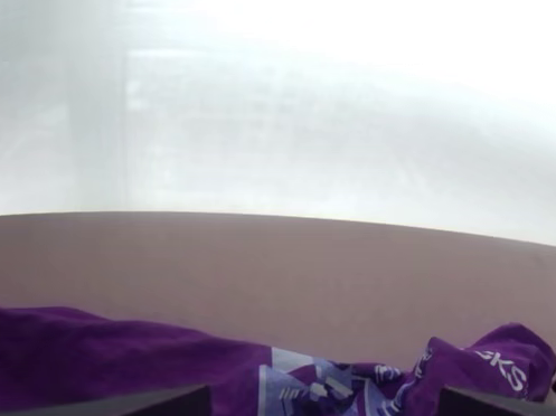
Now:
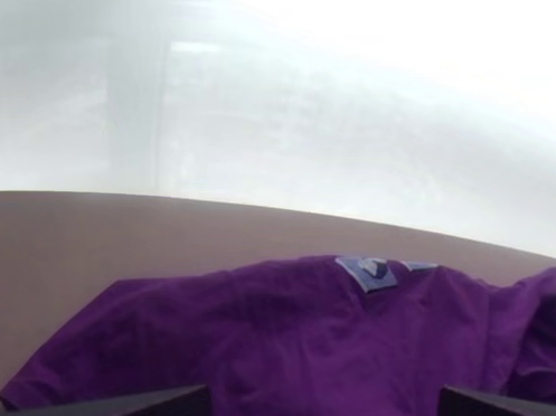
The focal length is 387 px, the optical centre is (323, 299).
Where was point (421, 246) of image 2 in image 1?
[400, 243]
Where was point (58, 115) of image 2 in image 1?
[24, 135]
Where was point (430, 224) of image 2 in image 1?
[410, 217]
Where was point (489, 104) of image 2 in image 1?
[463, 91]
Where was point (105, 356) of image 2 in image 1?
[78, 383]
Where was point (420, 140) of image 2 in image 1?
[393, 132]
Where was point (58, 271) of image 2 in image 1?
[29, 297]
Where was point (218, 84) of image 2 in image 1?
[181, 91]
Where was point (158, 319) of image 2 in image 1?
[129, 341]
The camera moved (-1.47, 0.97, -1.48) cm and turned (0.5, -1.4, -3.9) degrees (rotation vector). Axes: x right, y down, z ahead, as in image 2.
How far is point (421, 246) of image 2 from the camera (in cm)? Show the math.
Match in image 1: (400, 243)
Lens distortion: small
With the camera's turn undone = (400, 243) rotated by (-0.5, 1.4, 3.9) degrees = (413, 252)
Parallax in x = 413 − 421 = -8 px, too small to triangulate
Estimated depth ≈ 50.6 cm
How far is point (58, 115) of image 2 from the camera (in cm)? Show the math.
Match in image 1: (24, 135)
Lens distortion: too large to triangulate
Estimated depth ≈ 40.4 cm
